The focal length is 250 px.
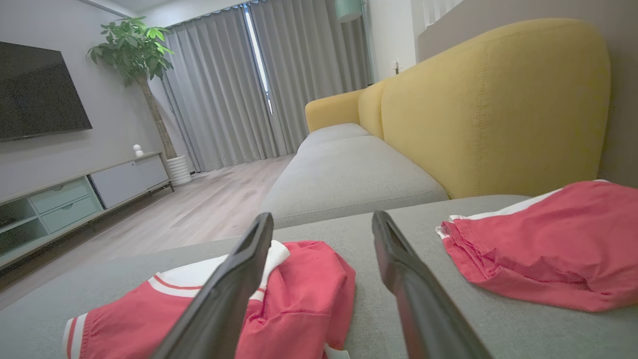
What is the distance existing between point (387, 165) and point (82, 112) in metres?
2.888

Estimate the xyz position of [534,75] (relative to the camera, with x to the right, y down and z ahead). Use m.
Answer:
(0.428, -0.207, 0.493)

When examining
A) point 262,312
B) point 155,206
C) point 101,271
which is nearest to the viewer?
point 262,312

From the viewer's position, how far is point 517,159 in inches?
21.13

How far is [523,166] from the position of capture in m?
0.538

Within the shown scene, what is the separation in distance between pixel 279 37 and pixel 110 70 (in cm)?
203.7

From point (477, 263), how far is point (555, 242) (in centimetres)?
8.0

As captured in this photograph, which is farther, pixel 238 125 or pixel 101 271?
pixel 238 125

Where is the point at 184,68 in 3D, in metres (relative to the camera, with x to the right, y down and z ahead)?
(-1.893, -1.561, 3.582)

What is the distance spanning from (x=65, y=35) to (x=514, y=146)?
3.611 m

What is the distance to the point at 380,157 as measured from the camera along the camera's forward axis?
0.946 metres

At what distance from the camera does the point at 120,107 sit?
2.842 metres

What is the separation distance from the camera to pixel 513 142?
0.529m

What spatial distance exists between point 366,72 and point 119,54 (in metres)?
2.911

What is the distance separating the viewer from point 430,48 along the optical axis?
148.5cm

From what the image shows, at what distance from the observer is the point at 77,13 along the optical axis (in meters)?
2.491

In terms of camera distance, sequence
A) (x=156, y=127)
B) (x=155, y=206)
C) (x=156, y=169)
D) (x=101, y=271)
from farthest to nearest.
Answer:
(x=156, y=127) → (x=156, y=169) → (x=155, y=206) → (x=101, y=271)

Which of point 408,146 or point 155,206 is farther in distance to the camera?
point 155,206

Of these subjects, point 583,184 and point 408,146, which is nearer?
point 583,184

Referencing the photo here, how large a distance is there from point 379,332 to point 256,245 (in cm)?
19.4

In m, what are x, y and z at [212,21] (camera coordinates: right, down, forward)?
(-1.424, -2.109, 3.424)

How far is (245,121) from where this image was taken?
3.744 meters

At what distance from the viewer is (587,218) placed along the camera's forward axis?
25.2cm
